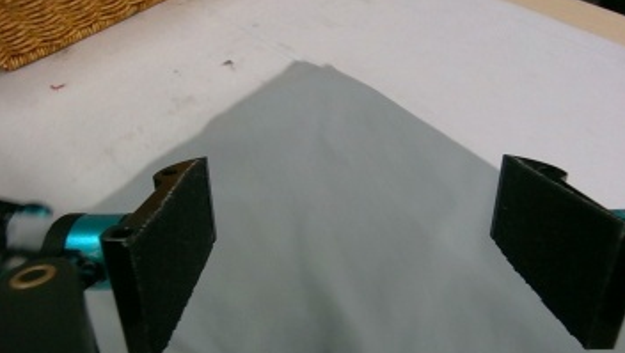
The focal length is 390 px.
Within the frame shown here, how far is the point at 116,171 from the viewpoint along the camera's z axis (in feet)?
0.835

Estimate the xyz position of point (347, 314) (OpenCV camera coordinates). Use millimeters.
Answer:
(17, 69, 189)

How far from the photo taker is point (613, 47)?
319 millimetres

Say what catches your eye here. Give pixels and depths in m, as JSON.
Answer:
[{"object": "smooth grey shirt", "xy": [357, 235], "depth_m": 0.213}]

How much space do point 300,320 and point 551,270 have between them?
0.415 feet

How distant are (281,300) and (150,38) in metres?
0.270

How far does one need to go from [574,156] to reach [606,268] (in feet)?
0.681

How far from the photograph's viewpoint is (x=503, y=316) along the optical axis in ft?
0.611

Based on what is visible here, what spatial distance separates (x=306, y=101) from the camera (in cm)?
29.0

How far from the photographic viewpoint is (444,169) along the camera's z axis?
22.9 cm

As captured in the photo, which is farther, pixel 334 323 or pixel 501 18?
pixel 501 18

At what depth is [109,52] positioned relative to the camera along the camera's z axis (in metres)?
0.330

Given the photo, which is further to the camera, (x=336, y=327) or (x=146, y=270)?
(x=336, y=327)

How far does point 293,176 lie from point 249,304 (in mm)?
84

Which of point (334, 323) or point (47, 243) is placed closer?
point (47, 243)

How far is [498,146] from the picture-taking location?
25.2cm

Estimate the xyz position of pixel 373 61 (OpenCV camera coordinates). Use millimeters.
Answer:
(50, -95, 317)

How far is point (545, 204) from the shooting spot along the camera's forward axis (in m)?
0.088
